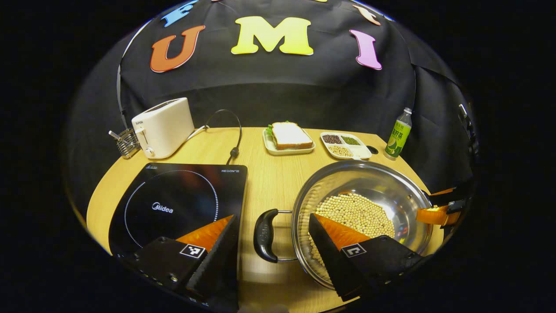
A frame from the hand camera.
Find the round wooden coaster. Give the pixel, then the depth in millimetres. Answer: I can't spot any round wooden coaster.
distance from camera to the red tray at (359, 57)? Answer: There isn't a red tray in this view.
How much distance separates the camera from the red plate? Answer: No red plate in view, so I can't say.
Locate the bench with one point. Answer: (271, 182)
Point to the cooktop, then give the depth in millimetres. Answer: (172, 204), 161 millimetres
